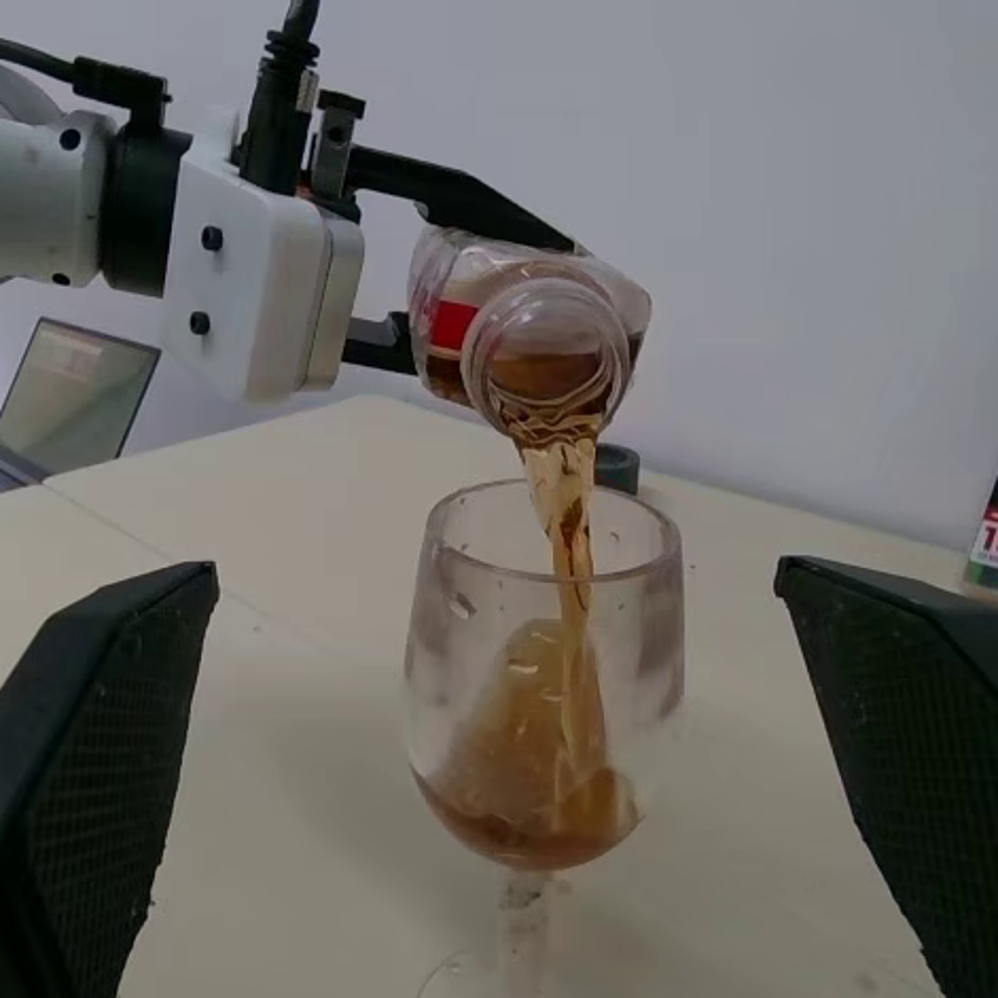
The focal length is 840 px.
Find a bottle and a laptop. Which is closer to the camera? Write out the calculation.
Bottle: pixel (526, 333), depth ≈ 19.3 cm
Laptop: pixel (79, 386), depth ≈ 99.1 cm
Compare the depths: 19.3 < 99.1
Closer: bottle
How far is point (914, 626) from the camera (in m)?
0.08
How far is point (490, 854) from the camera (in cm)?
21.1
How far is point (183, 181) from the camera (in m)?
0.19
